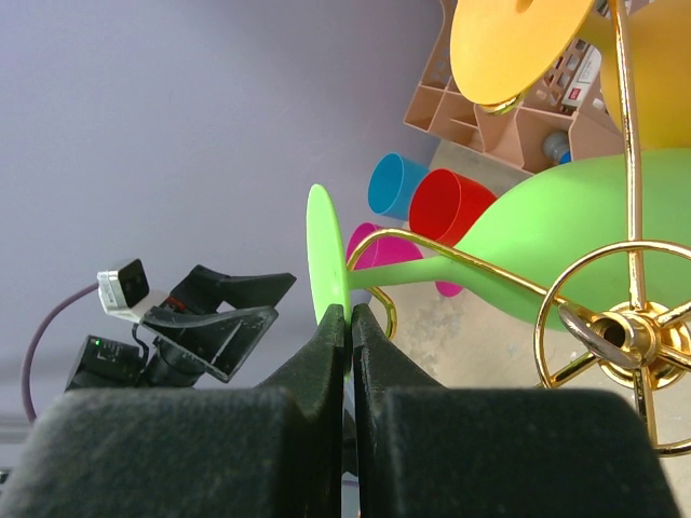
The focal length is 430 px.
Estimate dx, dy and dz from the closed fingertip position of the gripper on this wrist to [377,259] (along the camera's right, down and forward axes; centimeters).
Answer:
(3.3, -2.2, 39.6)

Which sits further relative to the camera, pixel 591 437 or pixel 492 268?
pixel 492 268

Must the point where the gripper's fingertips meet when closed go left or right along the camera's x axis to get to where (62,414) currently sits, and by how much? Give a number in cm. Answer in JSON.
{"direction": "left", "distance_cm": 2.2}

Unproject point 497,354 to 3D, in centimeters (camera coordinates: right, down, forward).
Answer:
(18.8, 11.7, 55.2)

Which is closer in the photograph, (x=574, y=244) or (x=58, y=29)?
(x=574, y=244)

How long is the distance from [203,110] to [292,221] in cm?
23.4

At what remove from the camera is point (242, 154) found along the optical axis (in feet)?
2.249

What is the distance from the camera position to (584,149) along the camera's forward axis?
43.2 cm

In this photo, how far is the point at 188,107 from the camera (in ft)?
2.058

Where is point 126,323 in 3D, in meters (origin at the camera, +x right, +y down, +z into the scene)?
(-0.399, 0.103, 0.743)

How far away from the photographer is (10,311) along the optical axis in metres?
0.664

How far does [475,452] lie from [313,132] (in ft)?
2.368

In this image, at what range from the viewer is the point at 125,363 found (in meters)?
0.435

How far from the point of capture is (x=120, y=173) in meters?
0.634

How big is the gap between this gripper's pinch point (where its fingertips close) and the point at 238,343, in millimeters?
281

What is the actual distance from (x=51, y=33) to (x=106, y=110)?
103 millimetres

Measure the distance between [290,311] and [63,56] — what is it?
0.541 meters

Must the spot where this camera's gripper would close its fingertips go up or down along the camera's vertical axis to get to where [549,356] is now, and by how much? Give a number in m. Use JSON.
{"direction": "down", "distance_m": 0.090}

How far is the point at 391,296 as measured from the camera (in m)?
0.791

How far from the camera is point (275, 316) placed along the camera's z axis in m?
0.395

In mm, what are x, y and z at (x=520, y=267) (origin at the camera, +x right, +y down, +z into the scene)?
(65, 1, 163)

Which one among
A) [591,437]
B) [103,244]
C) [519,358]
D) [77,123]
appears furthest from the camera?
[103,244]

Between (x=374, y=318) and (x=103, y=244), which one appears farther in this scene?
(x=103, y=244)

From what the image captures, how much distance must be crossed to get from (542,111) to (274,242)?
0.490 metres

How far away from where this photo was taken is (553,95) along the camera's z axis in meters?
0.492

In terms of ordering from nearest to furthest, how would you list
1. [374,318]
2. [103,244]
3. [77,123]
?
[374,318]
[77,123]
[103,244]

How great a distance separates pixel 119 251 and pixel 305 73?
1.357 ft
